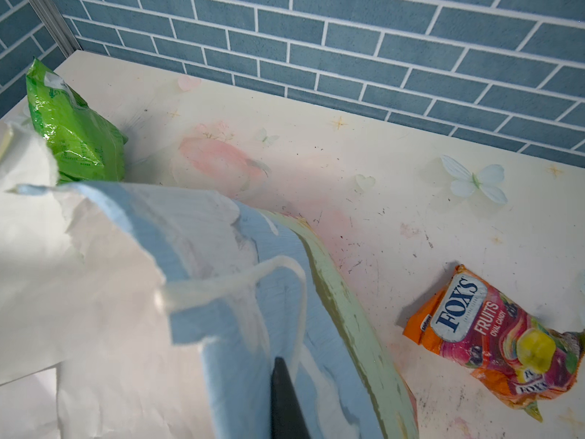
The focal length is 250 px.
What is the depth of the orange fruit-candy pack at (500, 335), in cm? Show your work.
True size: about 9.4 cm
Opposite edges: (477, 378), (517, 305)
Size in pixels = sqrt((517 - 477)^2 + (378 - 305)^2) = 83 px
Distance = focal length * true size / size in pixels = 250 * 9.4 / 83 = 28.3 cm
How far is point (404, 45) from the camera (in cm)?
39.9
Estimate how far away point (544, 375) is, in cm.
25.2
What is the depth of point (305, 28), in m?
0.429
